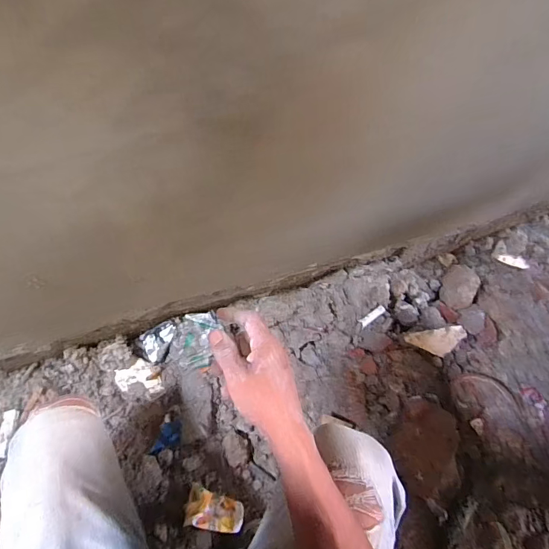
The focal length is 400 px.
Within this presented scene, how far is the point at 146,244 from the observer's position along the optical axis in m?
0.568

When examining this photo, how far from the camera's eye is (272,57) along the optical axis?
0.366 meters

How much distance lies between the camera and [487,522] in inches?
29.83

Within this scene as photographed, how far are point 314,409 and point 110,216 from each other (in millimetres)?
566

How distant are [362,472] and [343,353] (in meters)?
0.466

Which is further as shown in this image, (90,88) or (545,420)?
(545,420)

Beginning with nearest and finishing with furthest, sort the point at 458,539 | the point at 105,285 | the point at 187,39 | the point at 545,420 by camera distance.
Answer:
the point at 187,39 < the point at 105,285 < the point at 458,539 < the point at 545,420

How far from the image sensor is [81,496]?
533 mm

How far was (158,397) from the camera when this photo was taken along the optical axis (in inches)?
33.29

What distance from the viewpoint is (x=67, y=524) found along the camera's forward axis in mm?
507

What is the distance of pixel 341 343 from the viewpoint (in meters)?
0.888

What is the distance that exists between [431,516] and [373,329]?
0.367 metres

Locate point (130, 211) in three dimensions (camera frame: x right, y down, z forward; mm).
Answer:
(-178, -78, 500)

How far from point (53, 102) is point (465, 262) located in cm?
97.1

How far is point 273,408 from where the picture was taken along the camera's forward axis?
0.369 m

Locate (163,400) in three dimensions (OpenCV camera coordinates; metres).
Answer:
(-0.233, 0.265, 0.839)

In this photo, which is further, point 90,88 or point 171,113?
point 171,113

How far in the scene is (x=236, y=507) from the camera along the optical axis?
0.721 metres

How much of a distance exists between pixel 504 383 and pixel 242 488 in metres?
0.597

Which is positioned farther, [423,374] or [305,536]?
[423,374]

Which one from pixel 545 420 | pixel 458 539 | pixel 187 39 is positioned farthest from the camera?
pixel 545 420

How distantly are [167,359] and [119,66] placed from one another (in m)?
0.654

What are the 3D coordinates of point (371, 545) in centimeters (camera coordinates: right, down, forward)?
(9.7, 27.4, 40.5)
